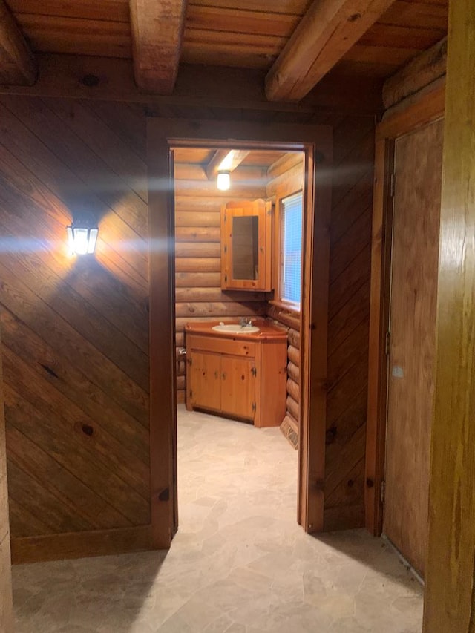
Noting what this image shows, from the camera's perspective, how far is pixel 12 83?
2238 millimetres

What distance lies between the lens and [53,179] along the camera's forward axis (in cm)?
236

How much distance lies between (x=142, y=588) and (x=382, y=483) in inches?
55.2

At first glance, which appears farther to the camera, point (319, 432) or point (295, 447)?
point (295, 447)

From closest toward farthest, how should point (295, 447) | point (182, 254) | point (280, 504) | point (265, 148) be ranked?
point (265, 148) → point (280, 504) → point (295, 447) → point (182, 254)

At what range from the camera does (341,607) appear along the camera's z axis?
7.18ft

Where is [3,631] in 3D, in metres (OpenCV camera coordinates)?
(-0.44, 0.59, 0.89)

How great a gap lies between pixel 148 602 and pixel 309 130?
248cm

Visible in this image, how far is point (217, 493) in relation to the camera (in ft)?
10.6

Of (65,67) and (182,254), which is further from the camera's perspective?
(182,254)

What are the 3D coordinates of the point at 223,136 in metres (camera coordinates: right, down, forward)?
(-0.08, -0.95, 2.51)

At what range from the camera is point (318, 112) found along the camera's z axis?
257cm

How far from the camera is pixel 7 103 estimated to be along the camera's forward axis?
7.42 ft

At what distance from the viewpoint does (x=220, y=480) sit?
11.3 ft

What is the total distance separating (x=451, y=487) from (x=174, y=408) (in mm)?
2124

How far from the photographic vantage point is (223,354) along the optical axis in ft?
15.2

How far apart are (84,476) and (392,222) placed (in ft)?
7.01

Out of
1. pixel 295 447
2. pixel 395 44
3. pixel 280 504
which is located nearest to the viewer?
pixel 395 44

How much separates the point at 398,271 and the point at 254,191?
3016mm

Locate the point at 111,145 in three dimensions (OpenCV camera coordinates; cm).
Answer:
(-63, -86, 239)

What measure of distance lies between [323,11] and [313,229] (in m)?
1.10

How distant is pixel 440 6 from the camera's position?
1837 millimetres

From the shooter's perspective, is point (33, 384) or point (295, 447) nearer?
point (33, 384)
